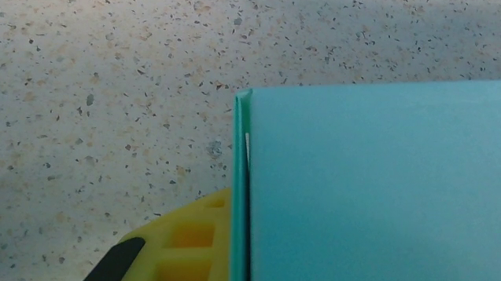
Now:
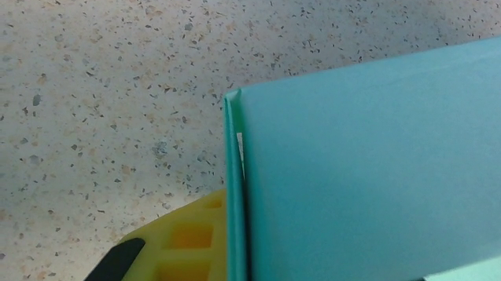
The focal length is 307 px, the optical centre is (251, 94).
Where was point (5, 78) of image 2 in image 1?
[60, 78]
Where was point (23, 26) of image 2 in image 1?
[75, 26]
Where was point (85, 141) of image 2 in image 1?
[138, 141]
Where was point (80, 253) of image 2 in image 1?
hidden
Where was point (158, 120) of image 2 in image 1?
[211, 118]
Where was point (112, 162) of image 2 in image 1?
[167, 162]
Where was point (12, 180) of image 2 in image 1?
[69, 182]
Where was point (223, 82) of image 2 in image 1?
[276, 78]
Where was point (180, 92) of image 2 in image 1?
[232, 89]
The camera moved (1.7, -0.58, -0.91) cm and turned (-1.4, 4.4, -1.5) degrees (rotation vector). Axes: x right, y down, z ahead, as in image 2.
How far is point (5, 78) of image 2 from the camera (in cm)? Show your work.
In image 1: (60, 78)
Lens distortion: small
With the camera's turn undone = (60, 78) rotated by (1.4, -4.4, 1.5) degrees = (26, 64)
Parallax in x = 26 - 5 = 21 px
Pixels from centre = 26 - 251 = -225 px
Depth = (focal length * move right - pixels from centre * move ahead) / parallax = (307 * 1.7 - (-225) * (-0.91)) / 21 = (521.9 - 204.75) / 21 = 317.15 / 21 = 15.1 cm
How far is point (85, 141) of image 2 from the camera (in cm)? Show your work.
In image 1: (138, 141)
Lens distortion: small
With the camera's turn undone = (138, 141) rotated by (1.4, -4.4, 1.5) degrees = (110, 131)
Parallax in x = 110 - 85 = 25 px
Pixels from centre = 110 - 251 = -141 px
Depth = (focal length * move right - pixels from centre * move ahead) / parallax = (307 * 1.7 - (-141) * (-0.91)) / 25 = (521.9 - 128.31) / 25 = 393.59 / 25 = 15.7 cm
